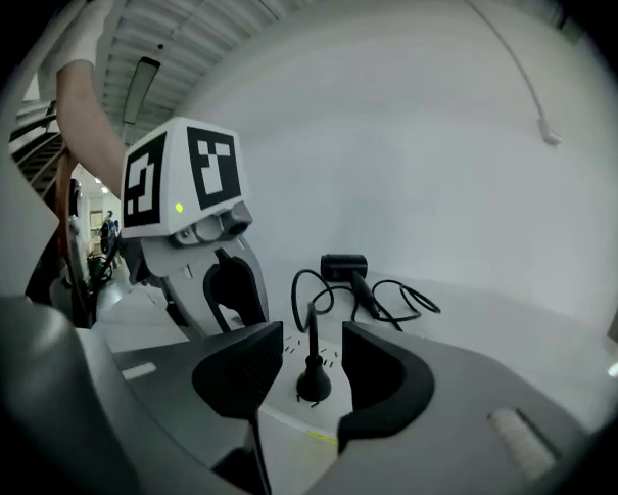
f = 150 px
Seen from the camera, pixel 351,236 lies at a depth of 49 cm.
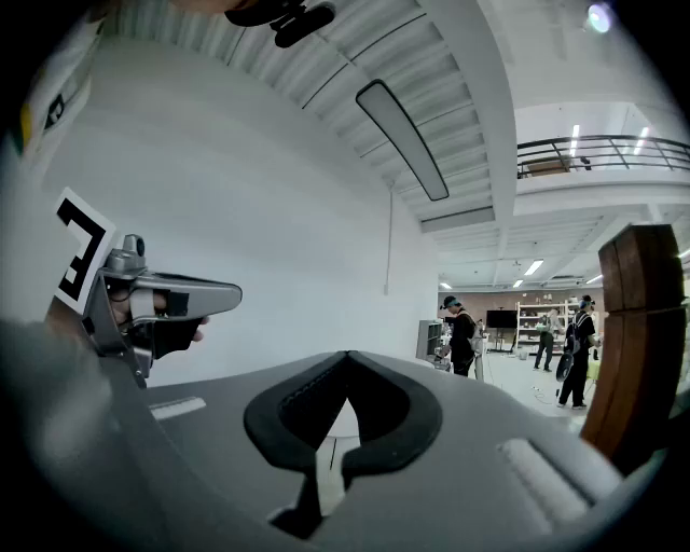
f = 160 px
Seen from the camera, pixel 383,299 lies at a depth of 141 cm.
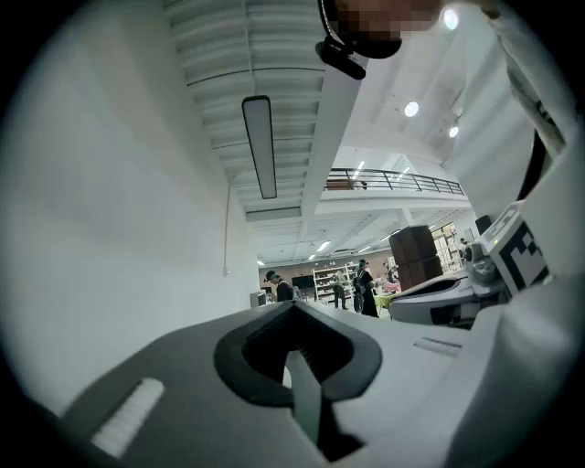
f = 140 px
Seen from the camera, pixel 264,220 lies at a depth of 246 cm.
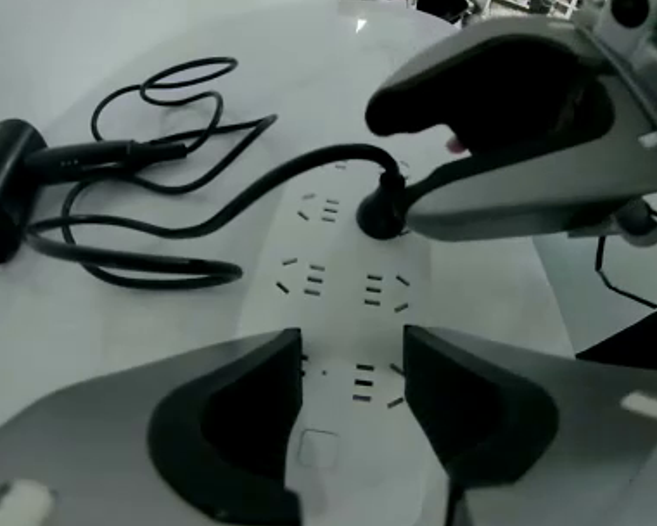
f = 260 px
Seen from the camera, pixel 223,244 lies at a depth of 18 cm.
